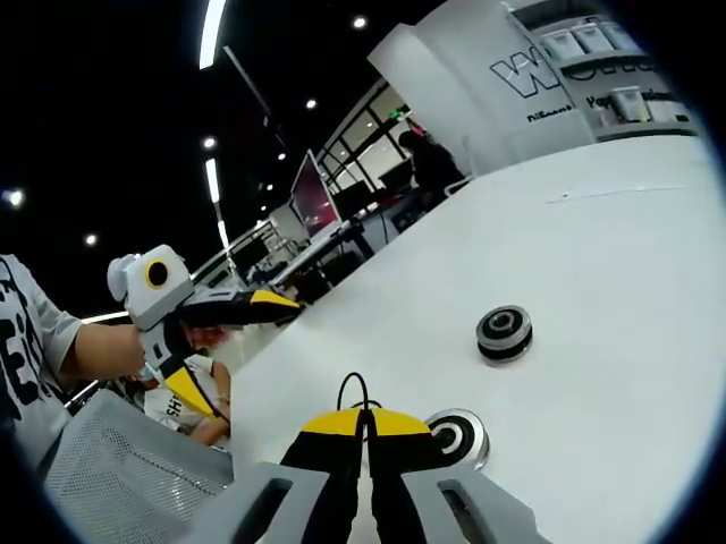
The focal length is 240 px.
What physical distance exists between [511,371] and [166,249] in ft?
1.02

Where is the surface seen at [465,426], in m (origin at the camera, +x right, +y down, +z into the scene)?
(0.052, 0.072, 0.102)

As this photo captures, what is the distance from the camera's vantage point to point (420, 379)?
0.587ft

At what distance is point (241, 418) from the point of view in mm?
272

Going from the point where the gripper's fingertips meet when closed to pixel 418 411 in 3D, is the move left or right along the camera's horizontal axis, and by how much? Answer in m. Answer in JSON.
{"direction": "right", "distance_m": 0.033}

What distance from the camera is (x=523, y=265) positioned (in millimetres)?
220

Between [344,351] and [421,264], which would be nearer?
[344,351]

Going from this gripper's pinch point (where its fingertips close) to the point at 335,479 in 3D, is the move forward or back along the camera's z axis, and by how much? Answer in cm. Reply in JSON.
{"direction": "back", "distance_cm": 7.6}

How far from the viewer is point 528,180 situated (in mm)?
486

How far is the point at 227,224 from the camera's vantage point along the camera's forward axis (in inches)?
164.87

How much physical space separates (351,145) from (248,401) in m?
4.54

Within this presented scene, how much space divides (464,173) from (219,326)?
2493 millimetres

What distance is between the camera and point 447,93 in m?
1.65

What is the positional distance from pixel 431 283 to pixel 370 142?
4.08 m

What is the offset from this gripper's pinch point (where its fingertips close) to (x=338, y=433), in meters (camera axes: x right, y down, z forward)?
(-0.014, -0.010, -0.051)

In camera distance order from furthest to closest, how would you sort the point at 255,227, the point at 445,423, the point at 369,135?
the point at 255,227 → the point at 369,135 → the point at 445,423

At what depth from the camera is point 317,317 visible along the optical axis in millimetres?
476

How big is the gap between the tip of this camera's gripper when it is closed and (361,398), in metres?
0.08

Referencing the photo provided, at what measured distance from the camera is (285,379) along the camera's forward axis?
310 mm

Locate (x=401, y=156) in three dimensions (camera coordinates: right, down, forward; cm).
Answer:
(55.9, -206.9, 334.8)

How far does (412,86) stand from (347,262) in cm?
208.6

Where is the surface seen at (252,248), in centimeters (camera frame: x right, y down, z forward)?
(-186.1, -65.2, 361.3)

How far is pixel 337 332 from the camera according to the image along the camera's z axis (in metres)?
0.35

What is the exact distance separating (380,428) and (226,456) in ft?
0.88

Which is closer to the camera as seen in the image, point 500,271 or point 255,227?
point 500,271

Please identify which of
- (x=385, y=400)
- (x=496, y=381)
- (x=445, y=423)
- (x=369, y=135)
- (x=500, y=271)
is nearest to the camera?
(x=445, y=423)

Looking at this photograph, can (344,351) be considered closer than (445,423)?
No
